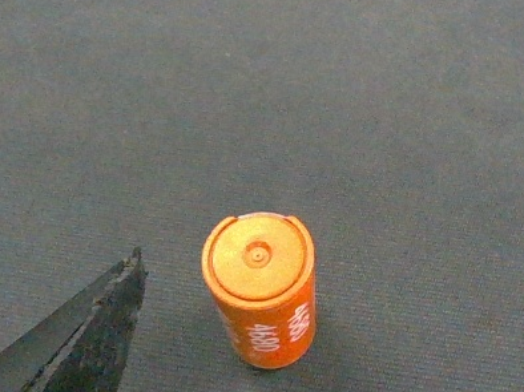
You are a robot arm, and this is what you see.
Question: the depth at the round orange lid in inches? Leave out the unit.
Answer: 9

Question: Does the round orange lid measure wider than 0.7 inches across?
Answer: yes

